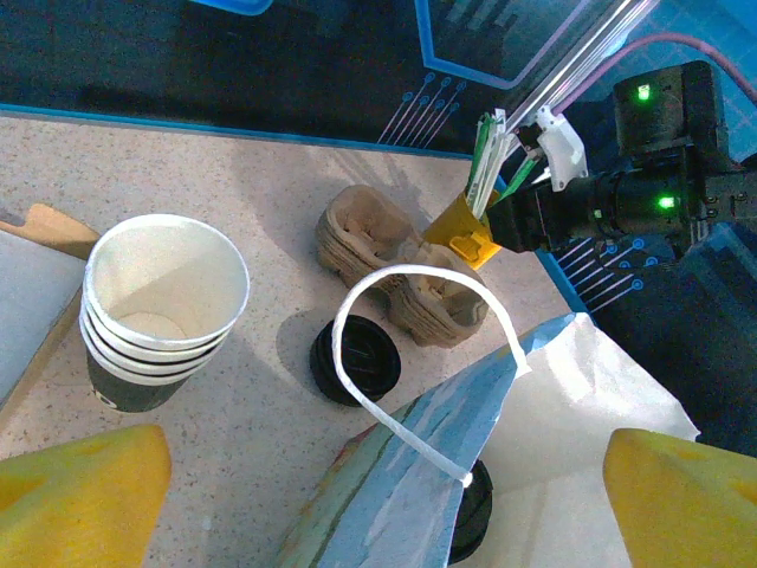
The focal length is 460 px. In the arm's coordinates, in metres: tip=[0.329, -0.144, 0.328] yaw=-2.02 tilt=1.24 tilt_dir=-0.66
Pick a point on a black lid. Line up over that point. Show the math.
Black lid: pixel (369, 352)
Where the gripper would land: below the picture
Error right in the picture ≈ 0.149 m
Error up in the picture ≈ 0.224 m
Picture right, in the arm's axes = (cos(yaw), sin(yaw)) = (cos(-2.02), sin(-2.02)) = (-0.434, -0.901)
Picture up, in the arm's axes = (-sin(yaw), cos(yaw)) = (0.901, -0.434)
Move = error right * picture right + error up * picture up = 0.149 * (-0.434, -0.901) + 0.224 * (0.901, -0.434) = (0.137, -0.231) m
Target = tip + move = (0.329, -0.144) + (0.137, -0.231) = (0.466, -0.375) m
Length of the move = sqrt(0.137^2 + (-0.231)^2) = 0.269 m
Lined up to begin with (within 0.02 m)? 0.269 >= 0.02, so no
